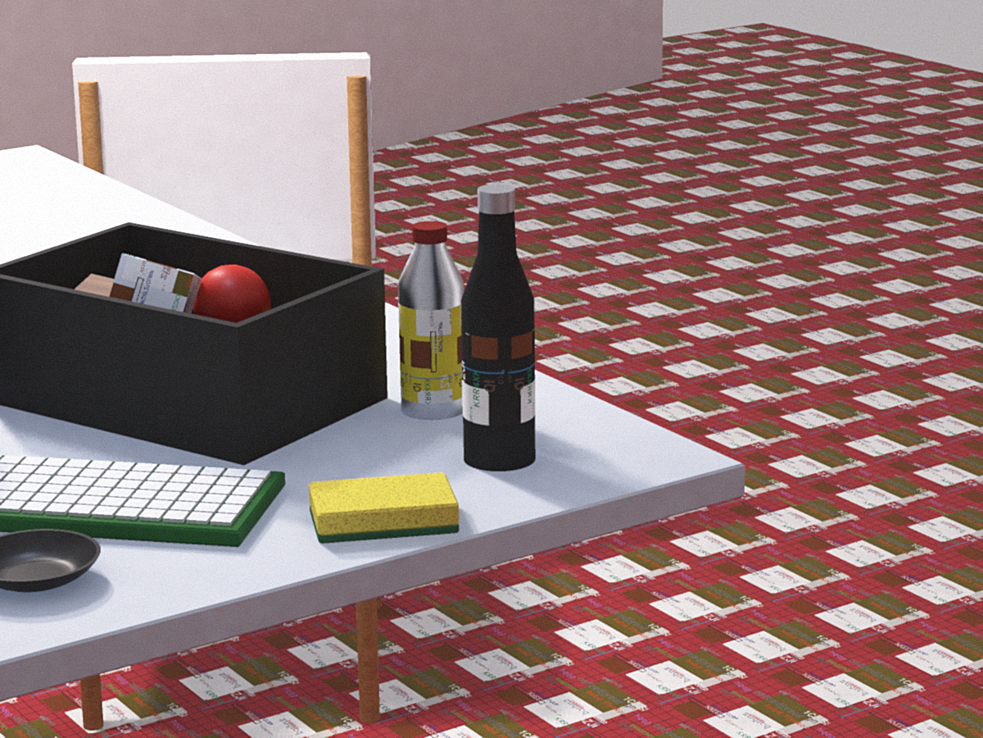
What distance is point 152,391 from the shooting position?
2.083m

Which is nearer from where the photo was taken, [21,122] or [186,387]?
[186,387]

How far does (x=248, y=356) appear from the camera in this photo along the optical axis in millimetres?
2026

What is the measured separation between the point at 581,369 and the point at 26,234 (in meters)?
2.207

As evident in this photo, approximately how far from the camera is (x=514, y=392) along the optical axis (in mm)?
2006

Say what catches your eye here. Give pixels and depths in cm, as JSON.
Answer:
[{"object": "box", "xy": [155, 284], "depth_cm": 212.7}, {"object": "bottle", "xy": [430, 327], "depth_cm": 211.9}]

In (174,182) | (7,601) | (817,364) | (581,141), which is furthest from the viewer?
(581,141)

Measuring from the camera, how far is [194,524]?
1.887m

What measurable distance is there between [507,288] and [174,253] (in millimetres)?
437

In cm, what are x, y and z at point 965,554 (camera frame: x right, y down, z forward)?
(75.4, 29.5, 392.9)

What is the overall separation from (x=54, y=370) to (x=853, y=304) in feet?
10.756

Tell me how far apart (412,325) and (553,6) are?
16.321 ft

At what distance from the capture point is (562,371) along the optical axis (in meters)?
4.817

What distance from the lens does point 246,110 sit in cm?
351.7

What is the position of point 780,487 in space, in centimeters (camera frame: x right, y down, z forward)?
(49.3, 20.2, 421.7)

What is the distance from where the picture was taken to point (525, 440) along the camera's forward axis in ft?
6.647

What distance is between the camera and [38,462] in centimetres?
201.1

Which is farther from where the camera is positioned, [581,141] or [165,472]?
[581,141]
